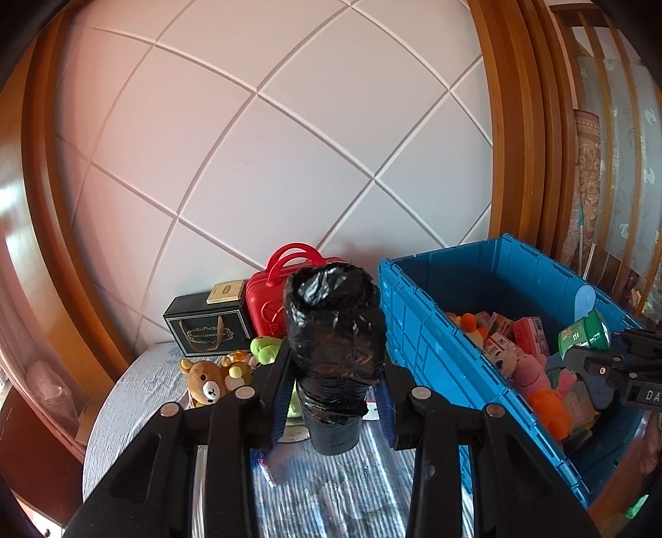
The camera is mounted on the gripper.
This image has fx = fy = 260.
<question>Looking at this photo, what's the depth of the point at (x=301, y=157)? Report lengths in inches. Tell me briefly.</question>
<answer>The distance between the lens and the point at (x=301, y=157) is 25.3 inches.</answer>
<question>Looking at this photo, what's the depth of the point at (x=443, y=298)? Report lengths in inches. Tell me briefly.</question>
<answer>The distance between the lens and the point at (x=443, y=298) is 24.0 inches.</answer>
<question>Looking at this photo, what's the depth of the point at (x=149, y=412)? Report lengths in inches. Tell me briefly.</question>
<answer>The distance between the lens and the point at (x=149, y=412) is 21.0 inches.</answer>
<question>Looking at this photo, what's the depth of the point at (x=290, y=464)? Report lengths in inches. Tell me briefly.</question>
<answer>The distance between the lens and the point at (x=290, y=464) is 17.0 inches.</answer>
